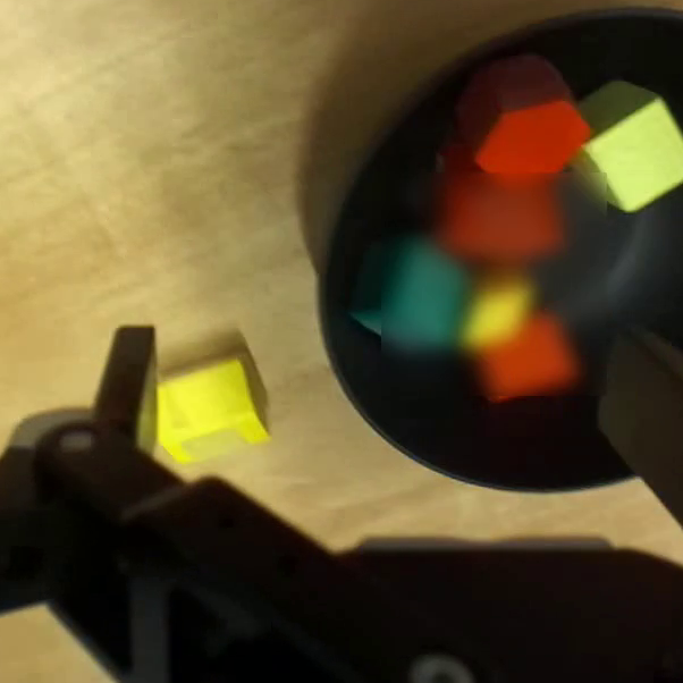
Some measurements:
(1) To push the pale yellow block at (637,161) away from the red block at (521,121), should I put my hand on the right or left side of the pale yellow block at (637,161), as seen from the camera?
Solution: left
(2) Suppose the picture is rotated 270 degrees counterclockwise. Is the red block at (521,121) then in the top or bottom half?
Solution: bottom
(3) If the image were rotated a full 360 degrees, which side would the pale yellow block at (637,161) be on, right or left?
Solution: right
